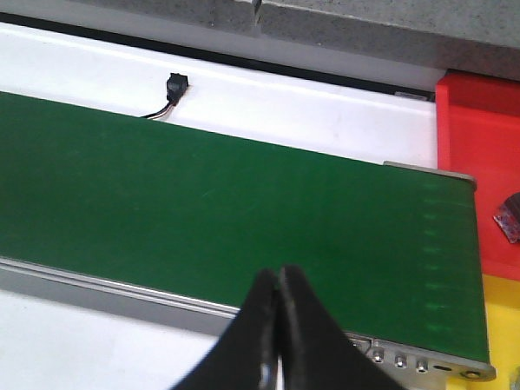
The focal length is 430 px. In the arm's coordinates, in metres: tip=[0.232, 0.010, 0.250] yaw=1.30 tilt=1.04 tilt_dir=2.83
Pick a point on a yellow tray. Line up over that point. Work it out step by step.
Yellow tray: at (519, 307)
Going straight down, the gripper lands: below the image
Gap right in the image: about 0.214 m
Gap up in the image: about 0.099 m
Image right, in the arm's axes = (cos(yaw), sin(yaw)) = (cos(1.30), sin(1.30)) = (0.267, 0.964)
Image up, in the arm's axes = (-sin(yaw), cos(yaw)) = (-0.964, 0.267)
Move = gap right * image right + gap up * image up = 0.214 * (0.267, 0.964) + 0.099 * (-0.964, 0.267) = (-0.038, 0.233) m
Goal = tip + move = (0.232, 0.010) + (-0.038, 0.233) = (0.194, 0.243) m
Length of the move = sqrt((-0.038)^2 + 0.233^2) = 0.236 m
Lined up before the move (within 0.02 m)? 0.236 >= 0.02, so no
